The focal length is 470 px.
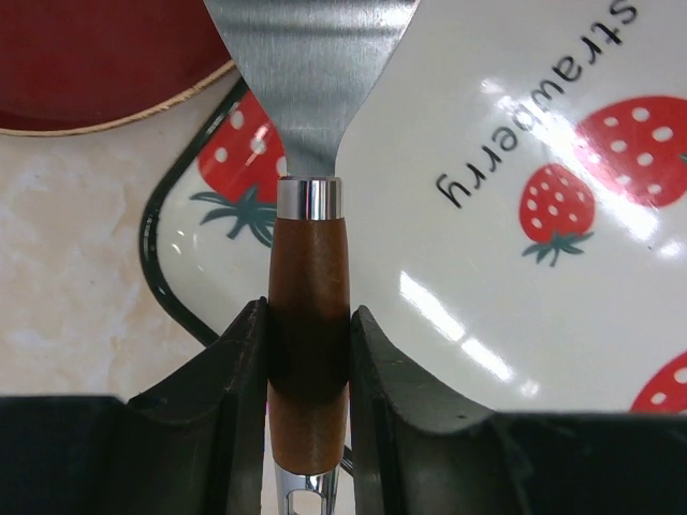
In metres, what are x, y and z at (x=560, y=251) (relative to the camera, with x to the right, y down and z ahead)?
(0.098, -0.003, 0.217)

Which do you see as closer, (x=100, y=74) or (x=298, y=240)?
(x=298, y=240)

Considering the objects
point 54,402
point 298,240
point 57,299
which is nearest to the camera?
point 54,402

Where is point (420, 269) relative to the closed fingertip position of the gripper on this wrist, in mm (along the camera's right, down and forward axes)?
(47, -14, 72)

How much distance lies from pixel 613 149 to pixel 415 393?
18.0 centimetres

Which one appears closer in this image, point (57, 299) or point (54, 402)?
point (54, 402)

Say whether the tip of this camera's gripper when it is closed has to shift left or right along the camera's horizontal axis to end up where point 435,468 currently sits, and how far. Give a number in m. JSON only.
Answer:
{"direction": "right", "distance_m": 0.021}

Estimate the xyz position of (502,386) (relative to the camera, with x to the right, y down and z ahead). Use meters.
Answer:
(0.075, 0.062, 0.226)

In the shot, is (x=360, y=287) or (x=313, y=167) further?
(x=360, y=287)

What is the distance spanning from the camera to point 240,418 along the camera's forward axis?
7.6cm

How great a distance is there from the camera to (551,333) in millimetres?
222

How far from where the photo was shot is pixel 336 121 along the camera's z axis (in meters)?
0.13

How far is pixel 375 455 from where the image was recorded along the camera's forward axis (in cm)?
7.5

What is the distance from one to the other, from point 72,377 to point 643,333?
286 mm

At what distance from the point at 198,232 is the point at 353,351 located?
0.13 m

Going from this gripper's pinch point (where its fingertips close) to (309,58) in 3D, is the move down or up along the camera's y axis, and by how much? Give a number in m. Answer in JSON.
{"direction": "up", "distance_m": 0.073}

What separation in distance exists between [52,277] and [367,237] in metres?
0.17

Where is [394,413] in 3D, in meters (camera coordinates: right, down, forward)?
(0.007, 0.023, 0.069)

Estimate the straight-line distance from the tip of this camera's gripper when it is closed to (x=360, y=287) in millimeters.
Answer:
77

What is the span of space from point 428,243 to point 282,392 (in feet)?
0.37

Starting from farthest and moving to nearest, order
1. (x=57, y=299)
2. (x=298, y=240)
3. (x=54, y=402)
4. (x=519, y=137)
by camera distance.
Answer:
(x=57, y=299) > (x=519, y=137) > (x=298, y=240) > (x=54, y=402)

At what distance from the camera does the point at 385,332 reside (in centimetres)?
22.5

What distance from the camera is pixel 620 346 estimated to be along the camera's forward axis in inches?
8.71

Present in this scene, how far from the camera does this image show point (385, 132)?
213 millimetres

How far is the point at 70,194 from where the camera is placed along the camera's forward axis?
0.23 m

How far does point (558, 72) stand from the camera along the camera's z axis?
0.677 feet

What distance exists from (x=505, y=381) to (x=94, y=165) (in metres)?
0.23
